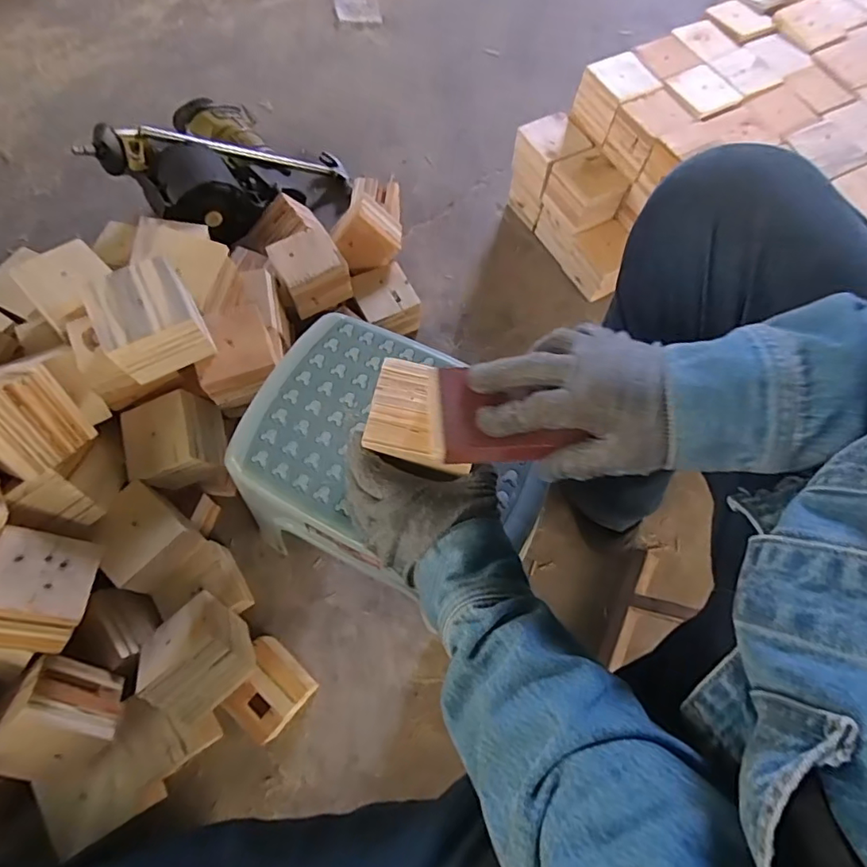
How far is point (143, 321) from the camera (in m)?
0.57
